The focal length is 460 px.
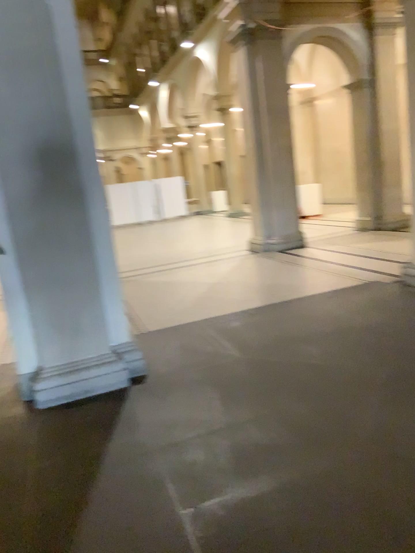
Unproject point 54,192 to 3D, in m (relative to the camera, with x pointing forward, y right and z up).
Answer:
(3.44, -1.14, 0.59)

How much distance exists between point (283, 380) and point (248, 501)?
133 centimetres

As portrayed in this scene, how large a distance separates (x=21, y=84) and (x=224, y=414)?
2.70 metres

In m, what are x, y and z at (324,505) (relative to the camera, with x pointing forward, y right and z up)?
(2.14, 0.55, -1.09)

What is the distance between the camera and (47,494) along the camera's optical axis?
8.11 feet

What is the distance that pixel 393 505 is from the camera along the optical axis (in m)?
2.09

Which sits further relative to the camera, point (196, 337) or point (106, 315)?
point (196, 337)

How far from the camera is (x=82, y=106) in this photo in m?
3.56

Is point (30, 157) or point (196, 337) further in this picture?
point (196, 337)

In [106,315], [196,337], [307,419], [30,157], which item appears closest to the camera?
[307,419]

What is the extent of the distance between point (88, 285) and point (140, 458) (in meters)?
1.46

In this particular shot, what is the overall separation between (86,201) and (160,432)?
70.7 inches

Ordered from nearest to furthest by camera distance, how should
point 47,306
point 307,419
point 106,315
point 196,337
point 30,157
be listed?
point 307,419, point 30,157, point 47,306, point 106,315, point 196,337

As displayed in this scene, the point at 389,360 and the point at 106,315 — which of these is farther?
the point at 106,315

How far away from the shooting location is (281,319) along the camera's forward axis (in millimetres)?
4855

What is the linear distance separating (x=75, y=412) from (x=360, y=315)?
289 cm

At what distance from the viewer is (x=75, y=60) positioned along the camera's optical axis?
3.48 meters

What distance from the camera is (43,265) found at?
138 inches

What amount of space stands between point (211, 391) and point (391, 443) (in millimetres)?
1345

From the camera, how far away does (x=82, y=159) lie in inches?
141

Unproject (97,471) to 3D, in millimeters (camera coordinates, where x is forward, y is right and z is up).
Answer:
(2627, -624, -1146)

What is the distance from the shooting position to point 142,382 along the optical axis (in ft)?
12.4

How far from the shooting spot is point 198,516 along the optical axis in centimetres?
217
